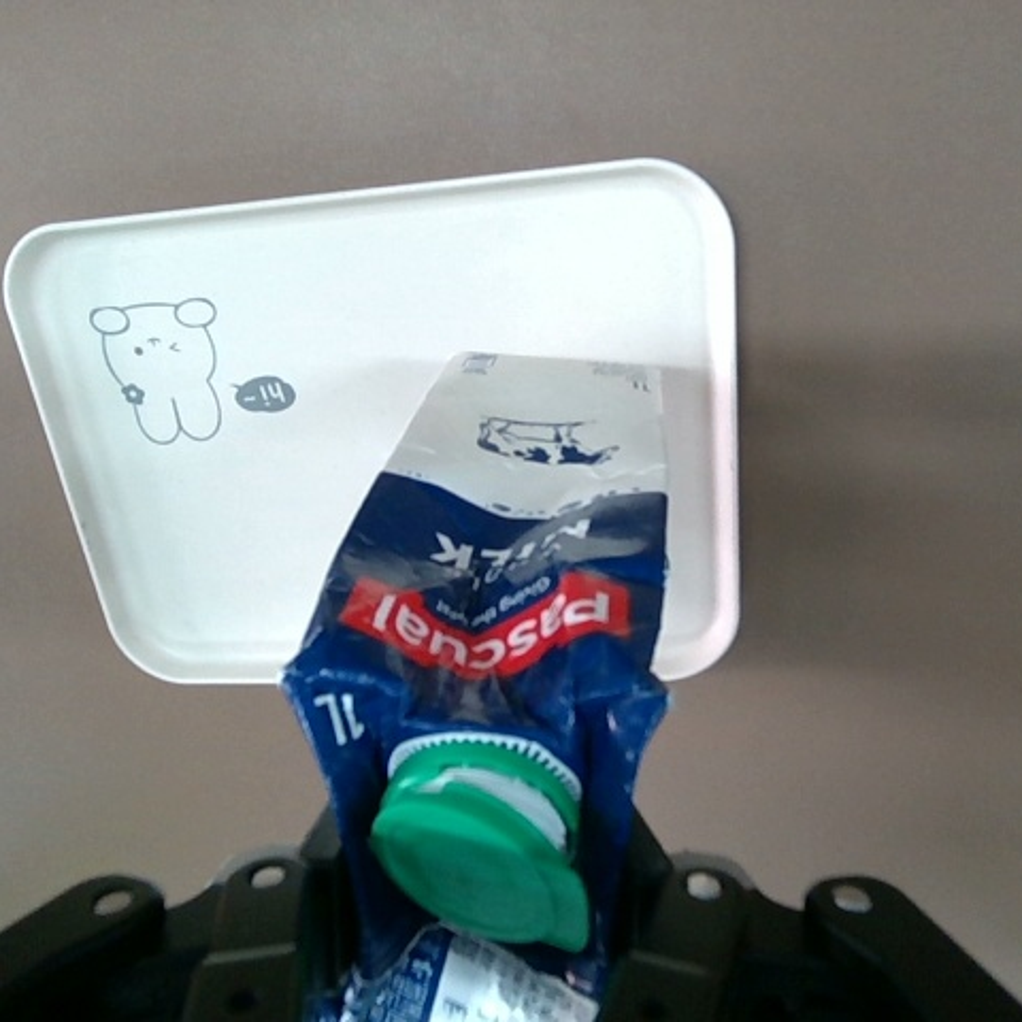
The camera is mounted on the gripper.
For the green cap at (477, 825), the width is 0.030 meters.
